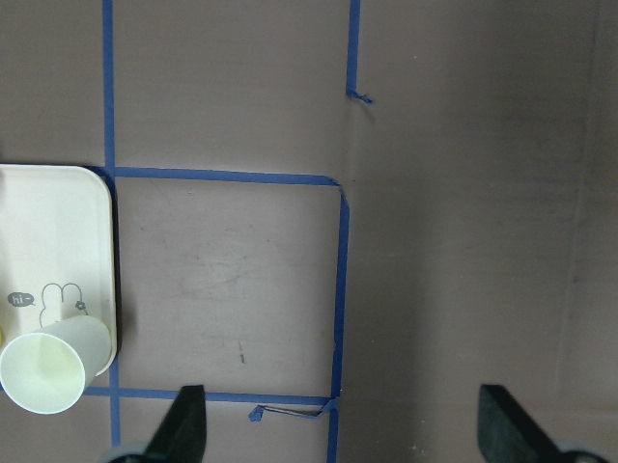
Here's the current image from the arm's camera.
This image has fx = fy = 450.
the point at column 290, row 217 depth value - 46.1 centimeters
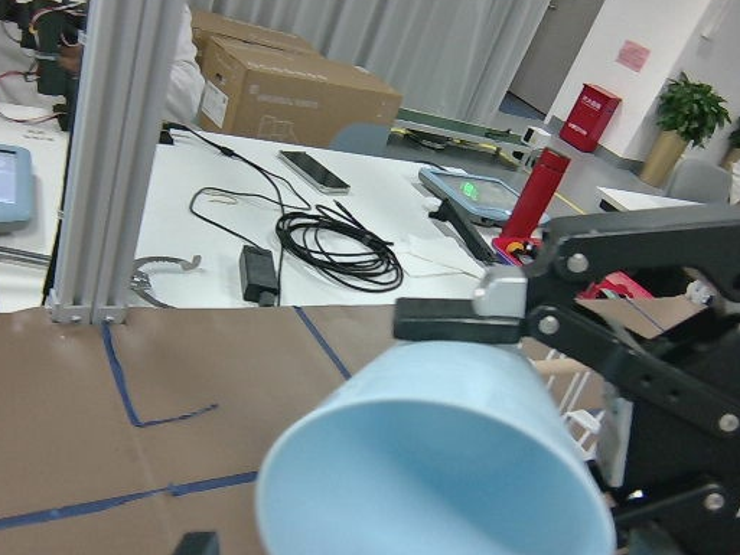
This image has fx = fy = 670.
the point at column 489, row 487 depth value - 20.6 centimeters
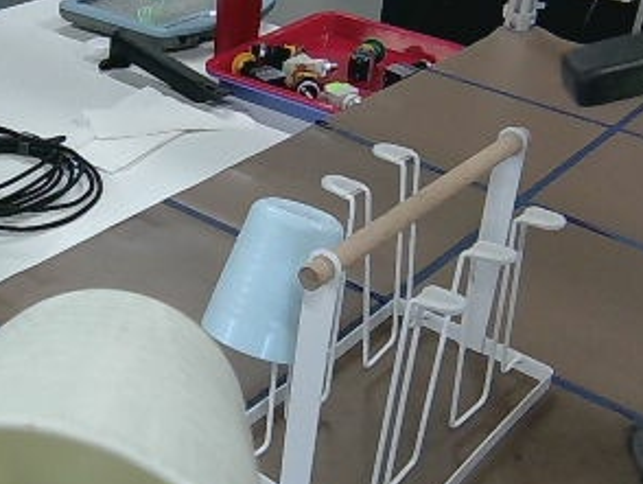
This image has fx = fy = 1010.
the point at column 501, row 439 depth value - 68.9 centimeters
